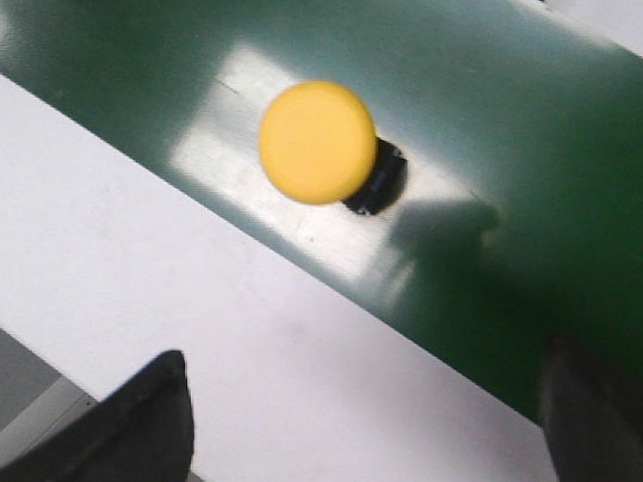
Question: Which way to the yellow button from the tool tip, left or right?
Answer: left

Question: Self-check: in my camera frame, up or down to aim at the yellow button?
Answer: up

